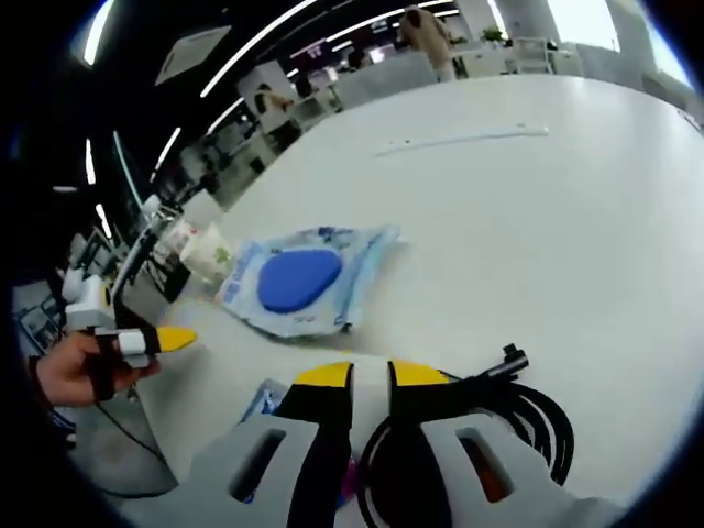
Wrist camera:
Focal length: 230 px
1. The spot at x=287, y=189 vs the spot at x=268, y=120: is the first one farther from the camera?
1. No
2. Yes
1
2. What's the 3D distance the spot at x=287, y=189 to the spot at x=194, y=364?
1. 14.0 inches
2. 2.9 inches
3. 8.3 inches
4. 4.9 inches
1
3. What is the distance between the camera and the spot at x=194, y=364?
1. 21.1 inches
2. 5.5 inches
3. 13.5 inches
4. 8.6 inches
4
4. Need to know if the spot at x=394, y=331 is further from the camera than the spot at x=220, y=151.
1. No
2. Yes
1
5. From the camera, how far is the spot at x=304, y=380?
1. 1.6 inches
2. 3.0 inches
2
